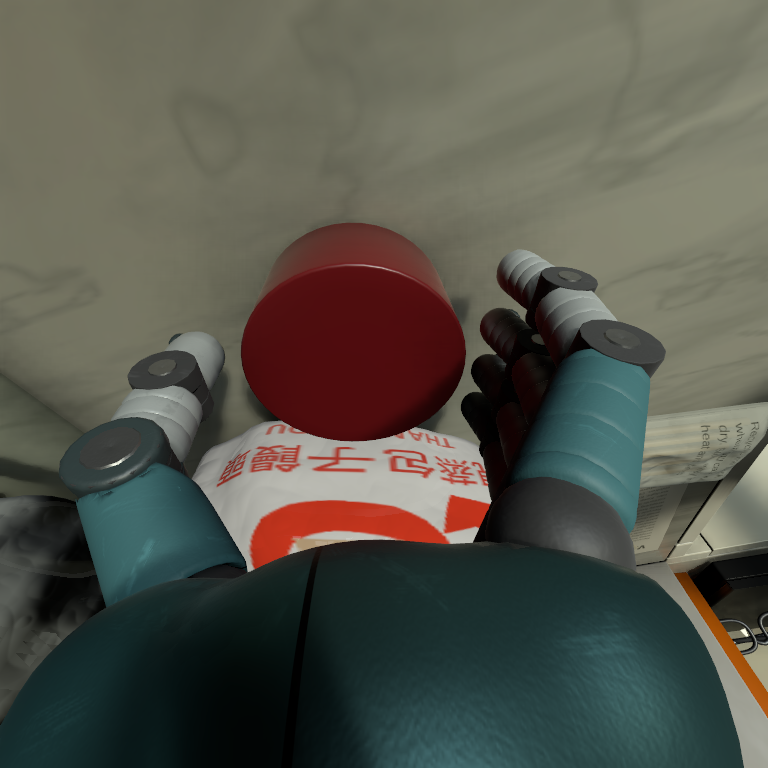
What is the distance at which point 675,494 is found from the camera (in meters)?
0.307

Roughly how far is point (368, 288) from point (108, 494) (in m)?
0.088

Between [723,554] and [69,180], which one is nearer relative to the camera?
[69,180]

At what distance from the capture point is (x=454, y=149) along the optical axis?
123mm

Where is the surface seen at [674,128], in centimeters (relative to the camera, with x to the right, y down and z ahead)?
(10.5, -9.2, 12.4)

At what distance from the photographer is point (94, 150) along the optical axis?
0.383ft

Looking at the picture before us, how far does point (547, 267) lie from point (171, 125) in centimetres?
13.2

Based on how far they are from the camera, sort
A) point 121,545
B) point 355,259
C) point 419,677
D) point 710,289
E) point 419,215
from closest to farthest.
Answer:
1. point 419,677
2. point 121,545
3. point 355,259
4. point 419,215
5. point 710,289

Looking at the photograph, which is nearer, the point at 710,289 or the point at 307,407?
the point at 307,407

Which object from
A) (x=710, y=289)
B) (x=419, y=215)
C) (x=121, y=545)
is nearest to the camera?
(x=121, y=545)

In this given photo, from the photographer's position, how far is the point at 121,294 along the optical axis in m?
0.151

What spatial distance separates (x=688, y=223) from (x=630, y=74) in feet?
0.225

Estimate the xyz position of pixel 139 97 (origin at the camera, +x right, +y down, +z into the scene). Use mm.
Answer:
(-78, -91, 109)

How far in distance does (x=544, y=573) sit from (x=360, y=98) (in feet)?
0.457

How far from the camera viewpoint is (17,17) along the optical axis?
96 millimetres

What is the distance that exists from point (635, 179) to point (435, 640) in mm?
174

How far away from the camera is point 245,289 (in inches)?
6.03

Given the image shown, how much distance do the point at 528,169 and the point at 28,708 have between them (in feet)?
0.572

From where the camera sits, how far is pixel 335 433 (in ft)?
0.519

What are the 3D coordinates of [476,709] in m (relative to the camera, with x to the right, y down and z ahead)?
(0.007, 0.024, 0.025)

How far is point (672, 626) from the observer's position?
0.034 meters

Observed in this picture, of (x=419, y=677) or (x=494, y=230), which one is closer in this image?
(x=419, y=677)

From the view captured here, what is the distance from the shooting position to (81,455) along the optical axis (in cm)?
8.5
